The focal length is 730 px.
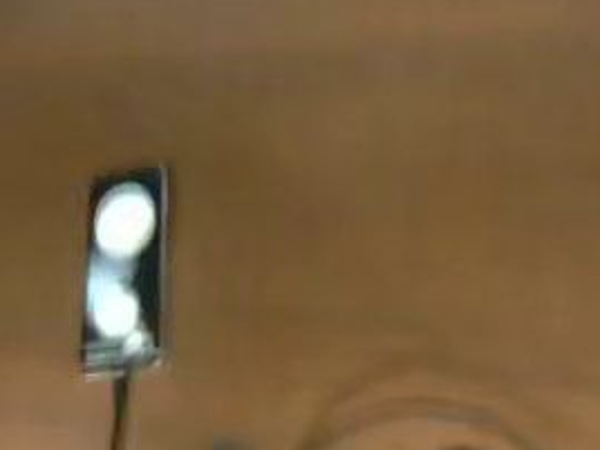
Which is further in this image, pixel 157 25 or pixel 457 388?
pixel 157 25

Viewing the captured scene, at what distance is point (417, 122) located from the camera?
0.54m

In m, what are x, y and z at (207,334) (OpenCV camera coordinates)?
(-0.067, 0.081, 0.545)

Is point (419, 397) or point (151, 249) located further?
point (151, 249)

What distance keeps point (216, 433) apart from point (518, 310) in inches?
8.85

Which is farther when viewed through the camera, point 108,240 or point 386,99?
point 108,240

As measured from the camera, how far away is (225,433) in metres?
0.51

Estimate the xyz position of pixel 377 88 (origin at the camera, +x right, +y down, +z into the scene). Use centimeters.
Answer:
(6.1, -10.7, 56.4)

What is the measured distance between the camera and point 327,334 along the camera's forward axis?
509 mm

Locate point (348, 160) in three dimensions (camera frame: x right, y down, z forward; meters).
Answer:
(0.038, -0.049, 0.552)

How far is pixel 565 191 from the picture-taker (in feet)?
1.58

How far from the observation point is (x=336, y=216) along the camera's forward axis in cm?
53.8

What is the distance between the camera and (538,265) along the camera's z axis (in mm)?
470

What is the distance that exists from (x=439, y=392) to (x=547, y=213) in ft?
0.46

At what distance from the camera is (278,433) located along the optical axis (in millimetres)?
498

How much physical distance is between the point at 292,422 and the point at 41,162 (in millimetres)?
342

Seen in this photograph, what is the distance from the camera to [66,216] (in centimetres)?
63.5

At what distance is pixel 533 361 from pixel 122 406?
0.983ft

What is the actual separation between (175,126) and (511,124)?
0.922ft

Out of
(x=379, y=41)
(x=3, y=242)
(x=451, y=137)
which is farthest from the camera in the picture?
(x=3, y=242)

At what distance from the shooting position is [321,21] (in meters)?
0.61

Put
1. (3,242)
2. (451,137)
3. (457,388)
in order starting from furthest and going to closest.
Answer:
(3,242)
(451,137)
(457,388)

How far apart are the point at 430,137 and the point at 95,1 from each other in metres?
0.38
